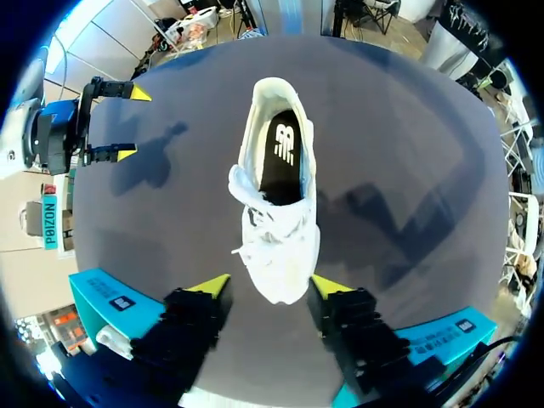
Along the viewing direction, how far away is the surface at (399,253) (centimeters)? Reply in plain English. About 24.0 centimetres from the camera.
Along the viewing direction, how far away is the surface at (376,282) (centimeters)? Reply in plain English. About 24.6 centimetres from the camera.
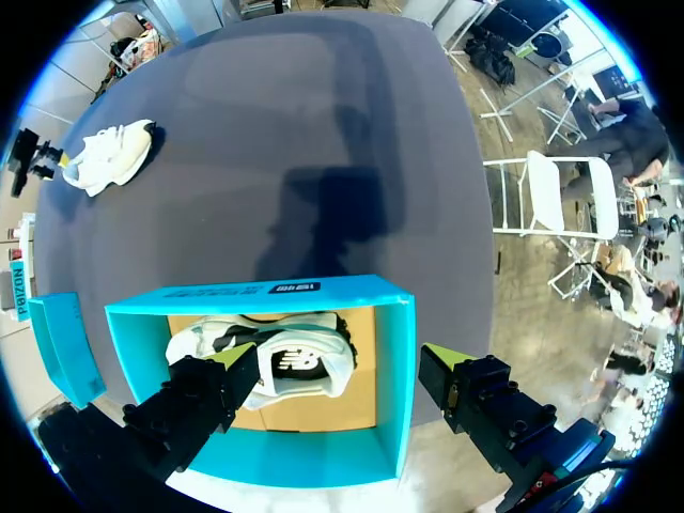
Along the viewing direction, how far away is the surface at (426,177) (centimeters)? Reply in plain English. About 32.9 centimetres from the camera.
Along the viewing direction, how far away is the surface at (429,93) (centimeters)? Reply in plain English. About 32.1 centimetres from the camera.
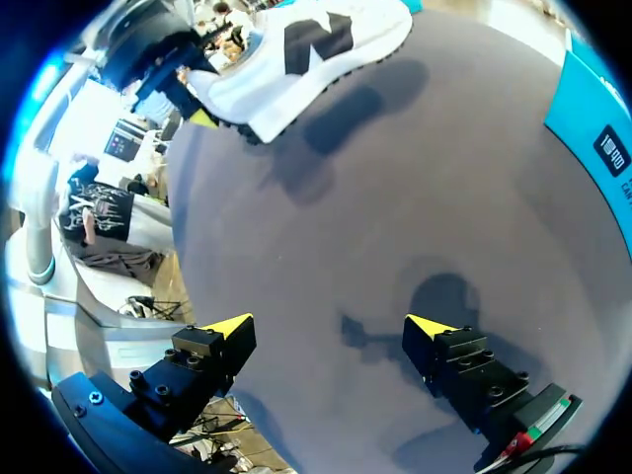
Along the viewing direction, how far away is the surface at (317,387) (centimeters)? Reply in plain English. About 20.7 centimetres from the camera.
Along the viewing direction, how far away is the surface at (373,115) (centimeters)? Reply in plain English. About 24.0 centimetres from the camera.
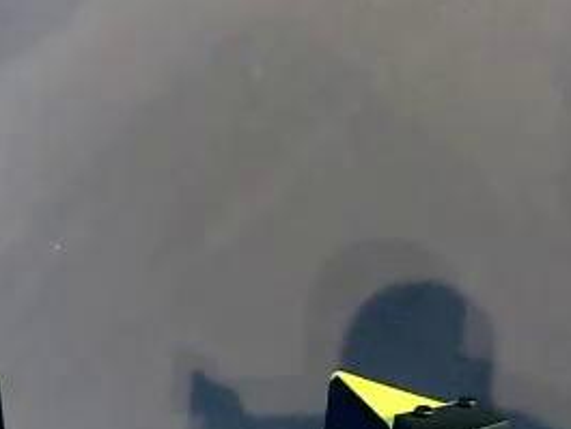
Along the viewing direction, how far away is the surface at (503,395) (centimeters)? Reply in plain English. About 18.3 centimetres from the camera.
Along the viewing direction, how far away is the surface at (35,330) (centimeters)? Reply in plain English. About 22.8 centimetres from the camera.
